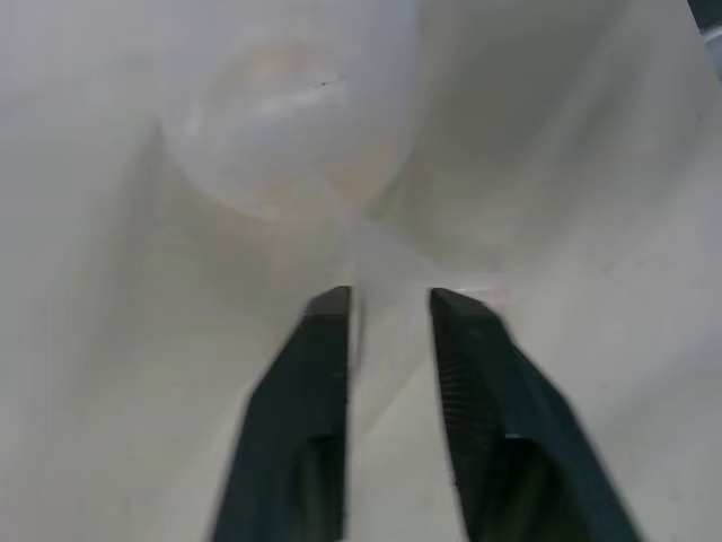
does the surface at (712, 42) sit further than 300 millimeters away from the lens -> no
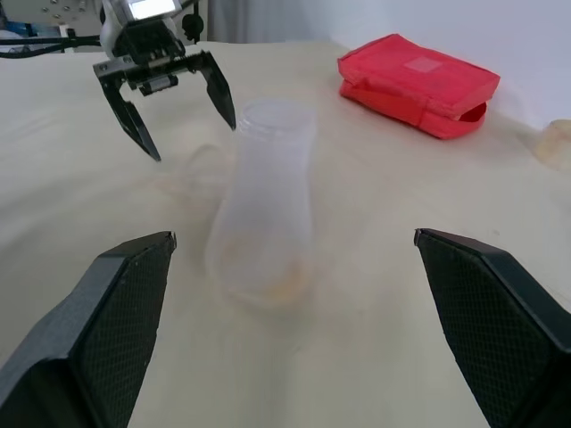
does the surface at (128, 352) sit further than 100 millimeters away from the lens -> no
